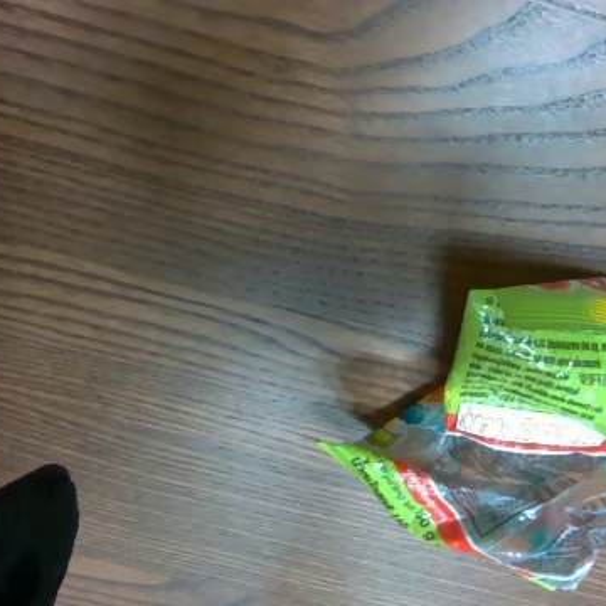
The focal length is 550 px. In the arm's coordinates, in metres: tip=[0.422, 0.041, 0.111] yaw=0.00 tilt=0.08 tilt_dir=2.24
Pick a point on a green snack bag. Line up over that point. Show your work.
Green snack bag: at (581, 419)
Spot straight below the gripper: (370, 272)
Offset right in the picture: about 0.068 m
Offset up in the picture: about -0.029 m
Picture right, in the arm's axes = (cos(yaw), sin(yaw)) = (cos(0.00), sin(0.00)) = (1.000, 0.000)
Picture up, in the arm's axes = (-sin(yaw), cos(yaw)) = (0.000, 1.000)
Move = offset right * picture right + offset up * picture up = 0.068 * (1.000, 0.000) + (-0.029) * (0.000, 1.000) = (0.068, -0.029) m
Goal = tip + move = (0.422, 0.041) + (0.068, -0.029) = (0.490, 0.012) m
Length of the move = sqrt(0.068^2 + (-0.029)^2) = 0.074 m
Lined up before the move (within 0.02 m)? 0.074 >= 0.02, so no
